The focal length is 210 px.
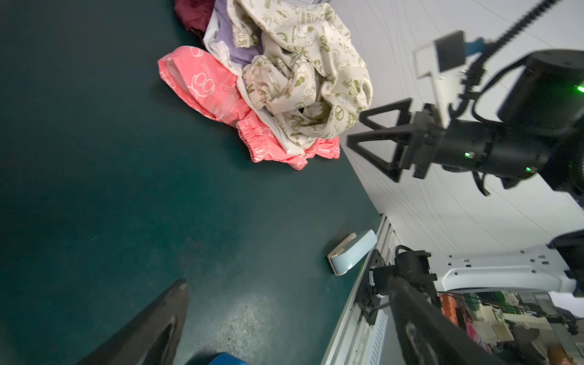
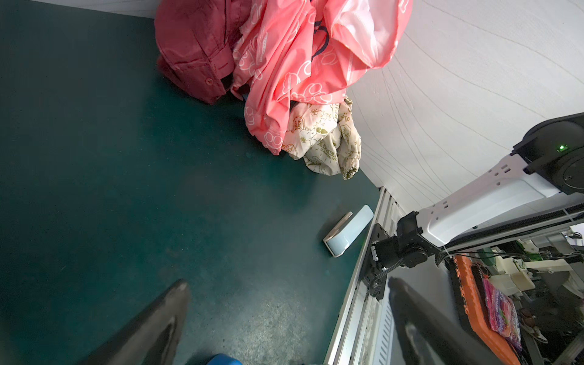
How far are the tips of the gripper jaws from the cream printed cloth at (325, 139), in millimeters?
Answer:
380 millimetres
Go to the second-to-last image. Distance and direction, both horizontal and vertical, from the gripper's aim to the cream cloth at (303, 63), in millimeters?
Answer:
right: 31 millimetres, up: 95 millimetres
